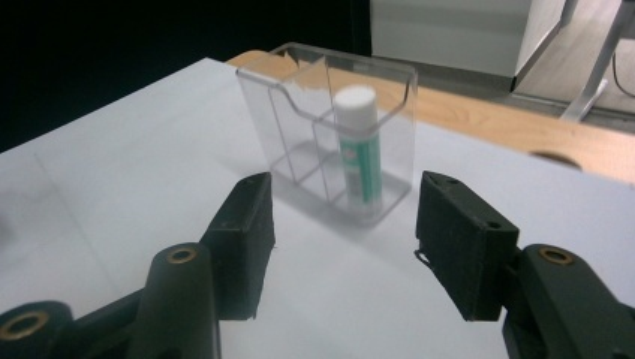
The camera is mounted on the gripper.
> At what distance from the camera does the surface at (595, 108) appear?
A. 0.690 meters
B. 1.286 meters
B. 1.286 meters
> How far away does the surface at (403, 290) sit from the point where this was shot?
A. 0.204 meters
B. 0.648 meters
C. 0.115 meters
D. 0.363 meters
A. 0.204 meters
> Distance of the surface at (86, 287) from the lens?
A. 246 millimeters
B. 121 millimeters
A. 246 millimeters
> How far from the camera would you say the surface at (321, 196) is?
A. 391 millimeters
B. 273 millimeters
B. 273 millimeters
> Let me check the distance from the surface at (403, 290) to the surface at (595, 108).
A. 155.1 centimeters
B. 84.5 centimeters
A. 155.1 centimeters
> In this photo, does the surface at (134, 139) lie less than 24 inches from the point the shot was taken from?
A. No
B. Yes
B. Yes
